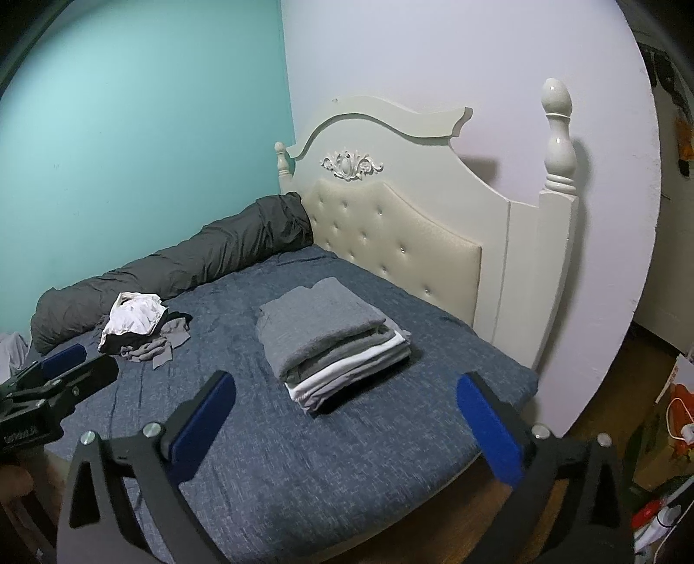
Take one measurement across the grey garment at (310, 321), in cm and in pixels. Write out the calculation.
Physical span ≈ 23.1 cm
Endpoints: (264, 348), (356, 295)
Apparent span = √((356 − 264)² + (348 − 295)²) = 106 px
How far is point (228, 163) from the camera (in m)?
1.226
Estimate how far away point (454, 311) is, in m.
0.652
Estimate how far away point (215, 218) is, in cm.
130.5
